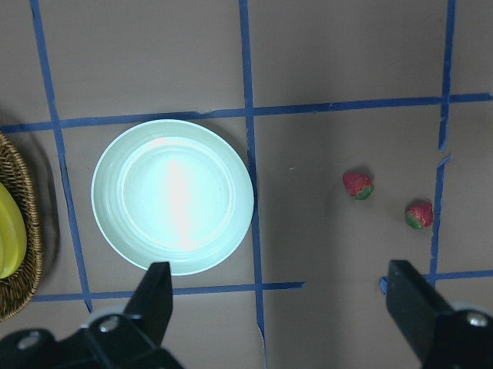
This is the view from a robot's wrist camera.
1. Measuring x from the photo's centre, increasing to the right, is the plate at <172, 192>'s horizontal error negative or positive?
negative
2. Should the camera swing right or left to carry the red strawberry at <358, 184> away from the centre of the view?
left
